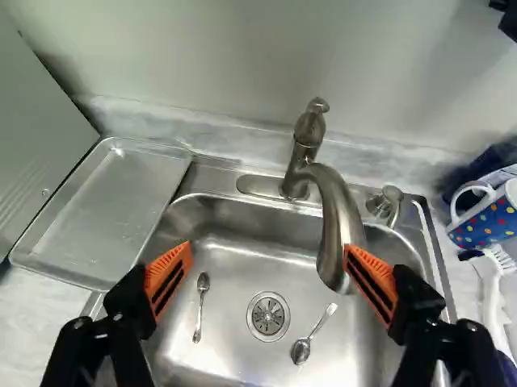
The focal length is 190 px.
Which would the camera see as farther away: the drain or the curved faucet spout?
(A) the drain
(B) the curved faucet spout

A

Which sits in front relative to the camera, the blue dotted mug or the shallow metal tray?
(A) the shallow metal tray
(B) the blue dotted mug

B

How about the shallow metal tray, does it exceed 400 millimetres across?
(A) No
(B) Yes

A

